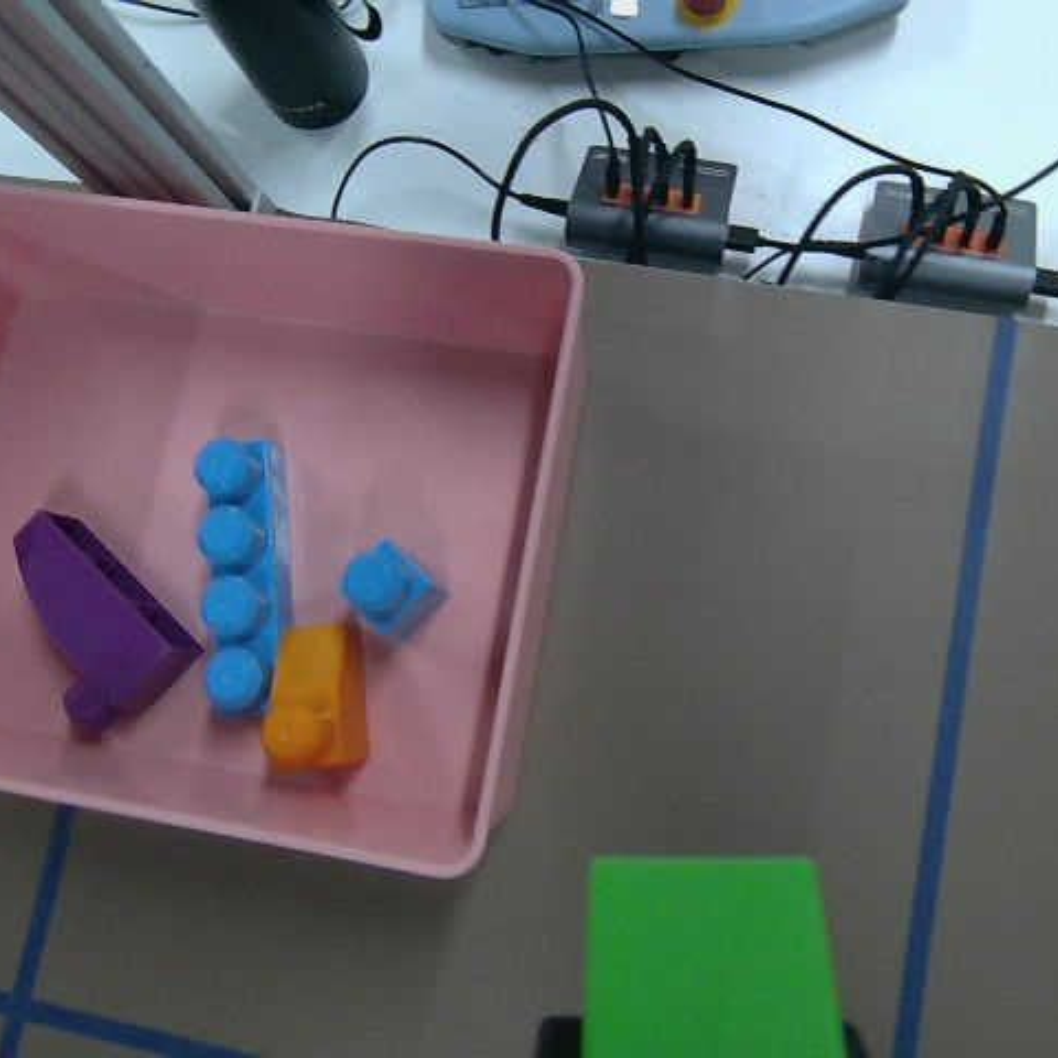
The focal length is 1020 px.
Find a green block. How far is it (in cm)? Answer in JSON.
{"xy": [708, 948], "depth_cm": 14.4}
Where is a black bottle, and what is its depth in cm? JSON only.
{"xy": [292, 45], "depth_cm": 58.3}
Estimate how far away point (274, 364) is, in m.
0.516
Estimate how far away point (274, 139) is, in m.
0.665
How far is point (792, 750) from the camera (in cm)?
46.0
